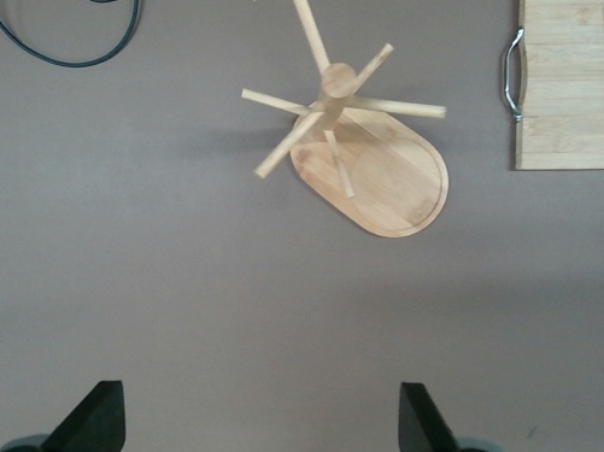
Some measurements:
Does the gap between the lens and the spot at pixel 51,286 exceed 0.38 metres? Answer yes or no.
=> yes
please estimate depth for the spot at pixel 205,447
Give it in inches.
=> Close to 25.2 inches.
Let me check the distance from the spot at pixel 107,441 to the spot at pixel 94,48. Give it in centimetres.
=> Best guess: 59.4 centimetres.
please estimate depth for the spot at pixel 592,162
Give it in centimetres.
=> Depth: 59.8 centimetres.
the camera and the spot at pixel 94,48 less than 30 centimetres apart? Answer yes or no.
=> no
